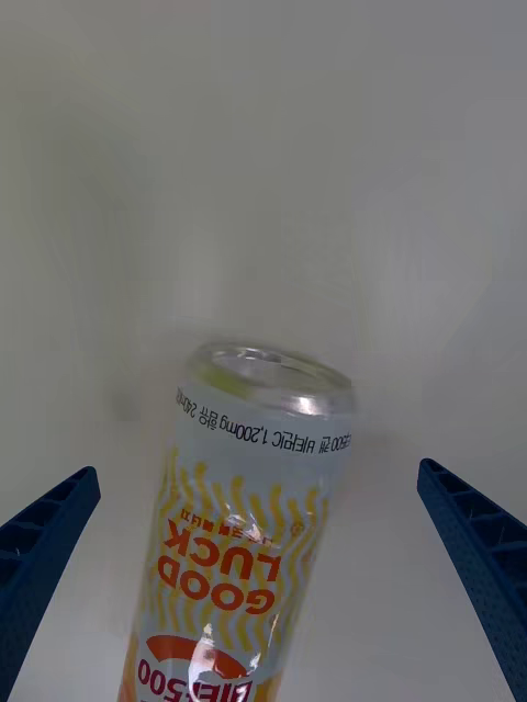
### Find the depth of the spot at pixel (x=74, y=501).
12.1 cm, roughly.

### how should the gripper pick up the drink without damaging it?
close the jaws gently around the middle of the can's body so the thin metal doesn't dent.

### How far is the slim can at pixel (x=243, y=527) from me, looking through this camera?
It's 11.0 cm away.

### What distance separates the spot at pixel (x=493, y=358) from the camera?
14.8 cm.

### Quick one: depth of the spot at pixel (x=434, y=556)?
Roughly 16.4 cm.

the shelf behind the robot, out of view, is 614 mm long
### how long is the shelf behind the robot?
the shelf behind the robot is 614 mm long.

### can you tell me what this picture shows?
a slim drink can with korean text and wavy yellow lines, seen upside down on a plain pale surface with two dark blue gripper fingers at the sides.

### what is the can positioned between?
the two dark blue gripper fingers

